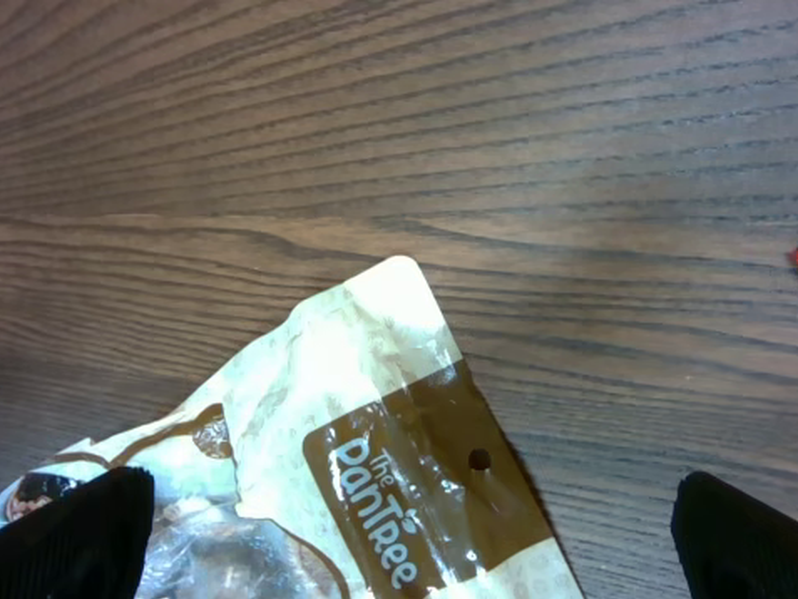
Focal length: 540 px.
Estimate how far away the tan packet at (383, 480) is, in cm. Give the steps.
Real size ≈ 8.6 cm
Edges: (286, 530), (495, 424)
Size in pixels = sqrt((495 - 286)^2 + (530 - 424)^2) = 234 px
Distance = focal length * real size / size in pixels = 540 * 8.6 / 234 = 19.8 cm
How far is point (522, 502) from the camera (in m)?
0.189
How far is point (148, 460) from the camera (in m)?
0.231
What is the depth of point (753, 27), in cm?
15.2
